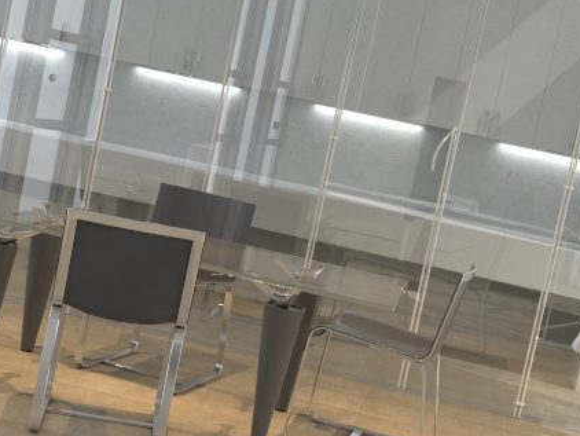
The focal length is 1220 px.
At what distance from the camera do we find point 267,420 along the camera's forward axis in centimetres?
530

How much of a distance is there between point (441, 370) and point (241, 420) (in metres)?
1.63

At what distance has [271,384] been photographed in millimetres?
5260

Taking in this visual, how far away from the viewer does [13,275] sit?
7.21m

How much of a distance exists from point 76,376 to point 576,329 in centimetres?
275

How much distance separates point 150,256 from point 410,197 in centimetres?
237

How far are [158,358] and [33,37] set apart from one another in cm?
203

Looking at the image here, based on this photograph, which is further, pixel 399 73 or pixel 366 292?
pixel 399 73

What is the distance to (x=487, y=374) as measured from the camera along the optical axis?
22.3 ft

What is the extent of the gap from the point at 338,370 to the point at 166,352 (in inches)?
67.0

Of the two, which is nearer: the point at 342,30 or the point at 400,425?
the point at 400,425

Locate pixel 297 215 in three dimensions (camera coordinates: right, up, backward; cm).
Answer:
(4, 1, -690)

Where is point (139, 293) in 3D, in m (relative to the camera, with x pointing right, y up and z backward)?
(-0.59, -0.30, -4.85)

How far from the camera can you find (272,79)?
6.89m

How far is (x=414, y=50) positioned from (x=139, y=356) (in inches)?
88.5

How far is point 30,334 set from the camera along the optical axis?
6.11 meters

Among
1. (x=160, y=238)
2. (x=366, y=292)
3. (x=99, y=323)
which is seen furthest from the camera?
(x=99, y=323)

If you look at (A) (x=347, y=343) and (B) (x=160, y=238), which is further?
(A) (x=347, y=343)

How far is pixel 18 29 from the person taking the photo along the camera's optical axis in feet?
23.4

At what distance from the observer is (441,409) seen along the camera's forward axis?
6.65m

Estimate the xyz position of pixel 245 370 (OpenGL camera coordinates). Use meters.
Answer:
(-0.24, -0.83, -6.64)

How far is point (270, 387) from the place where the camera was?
17.3ft

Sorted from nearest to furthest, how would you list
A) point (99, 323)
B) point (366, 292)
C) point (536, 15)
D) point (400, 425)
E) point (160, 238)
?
point (160, 238) → point (366, 292) → point (400, 425) → point (536, 15) → point (99, 323)
